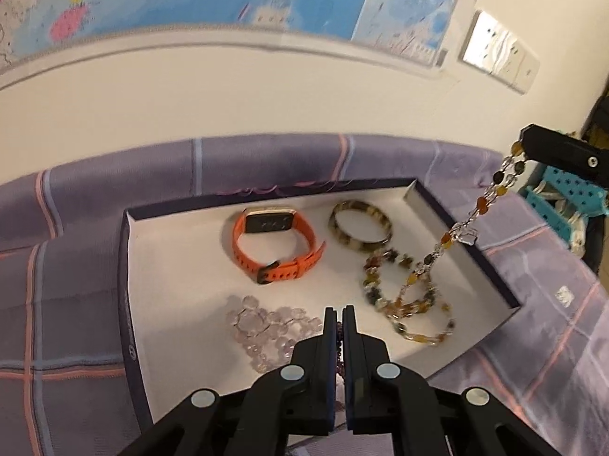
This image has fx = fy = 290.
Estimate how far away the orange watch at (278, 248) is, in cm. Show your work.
Actual size ≈ 6.8 cm
Edge pixels: (244, 209), (301, 276)
Size in the image = √((301 - 244)² + (276 - 209)²) = 88 px
Distance from the camera = focal length · actual size / size in the image = 290 · 6.8 / 88 = 22.4 cm
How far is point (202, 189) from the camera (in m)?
0.259
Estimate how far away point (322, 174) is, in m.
0.327
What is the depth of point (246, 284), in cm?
19.9
